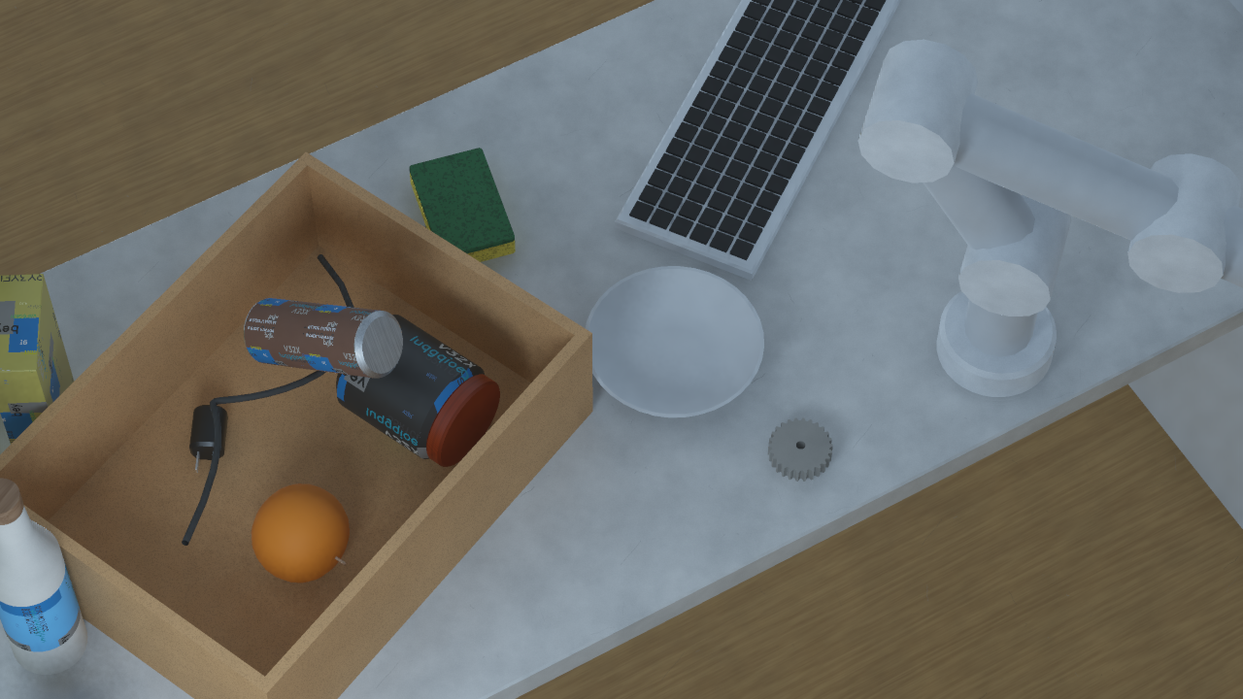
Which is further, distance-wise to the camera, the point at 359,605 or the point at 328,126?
the point at 328,126

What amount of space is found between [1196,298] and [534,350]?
0.576 meters

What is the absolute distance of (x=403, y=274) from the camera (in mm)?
2447

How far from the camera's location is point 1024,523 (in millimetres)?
3117

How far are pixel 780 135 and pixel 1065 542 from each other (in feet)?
2.457

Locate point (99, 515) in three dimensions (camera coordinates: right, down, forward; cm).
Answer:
(-42.6, 13.6, 236.7)

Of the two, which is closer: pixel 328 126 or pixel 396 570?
pixel 396 570

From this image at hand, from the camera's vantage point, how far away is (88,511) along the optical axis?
93.30 inches

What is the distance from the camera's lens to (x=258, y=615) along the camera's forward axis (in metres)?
2.319

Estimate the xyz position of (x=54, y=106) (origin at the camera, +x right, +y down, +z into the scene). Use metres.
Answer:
(-0.667, -0.286, 3.415)

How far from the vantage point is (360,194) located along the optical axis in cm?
240.0

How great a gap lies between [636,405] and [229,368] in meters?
0.346

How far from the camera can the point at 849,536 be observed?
10.194ft

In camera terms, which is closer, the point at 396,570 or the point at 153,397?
the point at 396,570

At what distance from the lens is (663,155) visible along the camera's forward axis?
2.551m

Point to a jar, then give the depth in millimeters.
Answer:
[425,398], 2307 millimeters

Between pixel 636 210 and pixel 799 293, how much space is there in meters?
0.160

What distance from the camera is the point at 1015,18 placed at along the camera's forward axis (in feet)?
8.723
